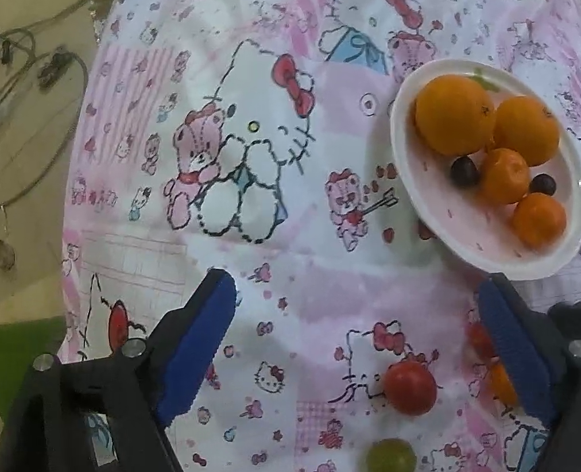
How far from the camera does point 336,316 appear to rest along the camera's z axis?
0.215 m

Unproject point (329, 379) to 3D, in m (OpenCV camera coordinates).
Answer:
(0.020, 0.087, 0.201)

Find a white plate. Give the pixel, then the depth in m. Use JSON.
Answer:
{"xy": [492, 258], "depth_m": 0.219}

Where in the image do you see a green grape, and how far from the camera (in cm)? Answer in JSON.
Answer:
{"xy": [391, 460], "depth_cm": 17.5}

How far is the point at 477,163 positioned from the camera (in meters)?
0.248

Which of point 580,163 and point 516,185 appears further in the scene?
point 580,163

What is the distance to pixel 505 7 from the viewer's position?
29.0cm

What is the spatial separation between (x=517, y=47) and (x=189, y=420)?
434mm

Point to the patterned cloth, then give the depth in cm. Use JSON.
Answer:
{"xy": [262, 54], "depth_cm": 22.3}

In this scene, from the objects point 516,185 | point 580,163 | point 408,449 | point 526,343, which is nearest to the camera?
point 526,343

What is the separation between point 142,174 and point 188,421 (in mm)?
160

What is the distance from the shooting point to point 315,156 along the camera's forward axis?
23.1cm

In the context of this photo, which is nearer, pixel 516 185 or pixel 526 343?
pixel 526 343

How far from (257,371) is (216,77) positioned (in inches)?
7.55

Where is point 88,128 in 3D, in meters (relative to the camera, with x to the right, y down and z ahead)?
(-0.171, -0.079, 0.249)

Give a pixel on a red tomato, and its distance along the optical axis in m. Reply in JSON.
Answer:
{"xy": [410, 387], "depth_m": 0.191}

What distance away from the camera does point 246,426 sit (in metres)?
0.186

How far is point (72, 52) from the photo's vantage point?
0.796 meters

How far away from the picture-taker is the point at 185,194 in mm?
213

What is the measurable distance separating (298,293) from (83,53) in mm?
998

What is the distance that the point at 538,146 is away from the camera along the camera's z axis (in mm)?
222
